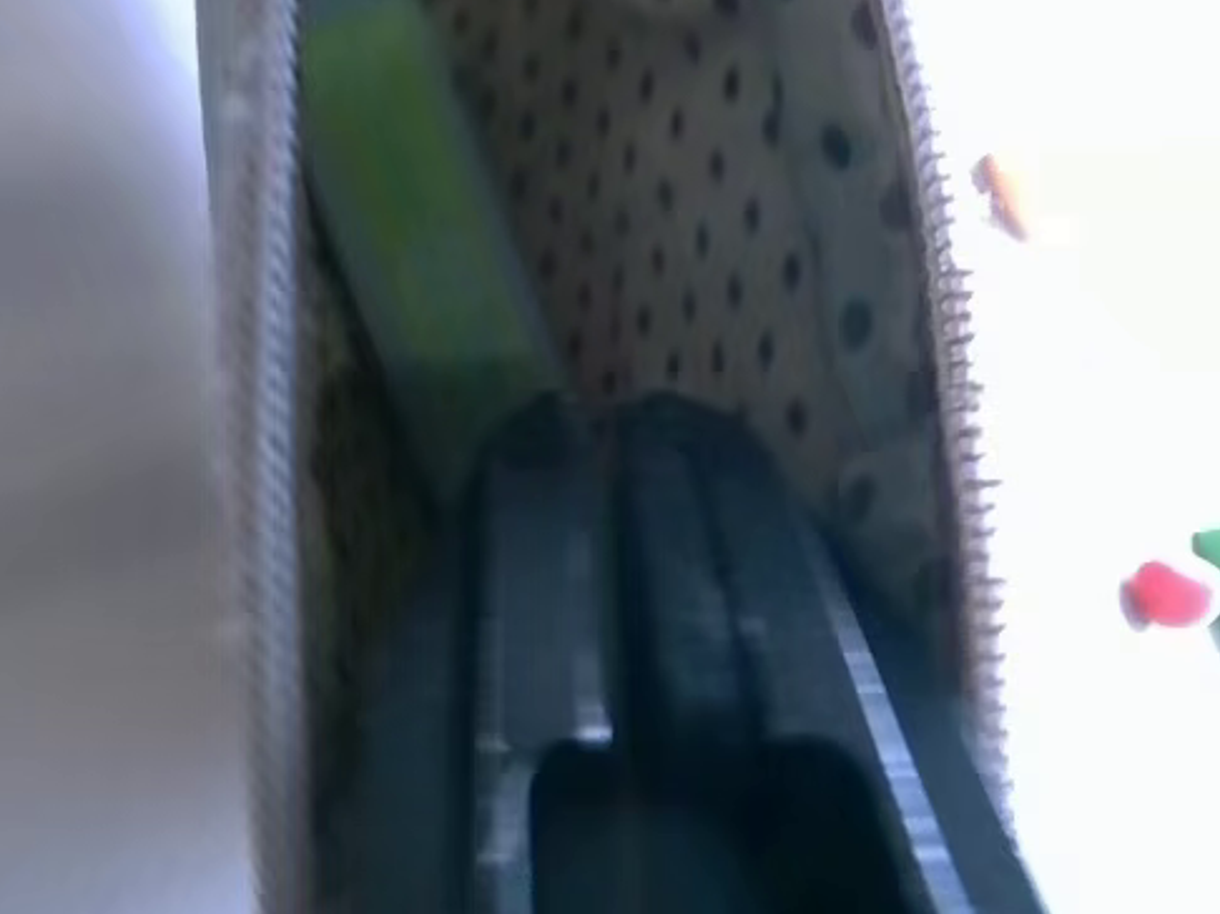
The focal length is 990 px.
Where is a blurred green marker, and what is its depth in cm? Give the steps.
Pixel: (415, 232)
Edge pixels: (338, 259), (495, 200)
Apparent size = √((495 - 338)² + (259 - 200)²) = 168 px
True size ≈ 1.9 cm
Depth = focal length · true size / apparent size = 990 · 1.9 / 168 = 11.2 cm
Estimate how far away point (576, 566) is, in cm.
6.4
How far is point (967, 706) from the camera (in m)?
0.062
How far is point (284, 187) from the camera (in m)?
0.065
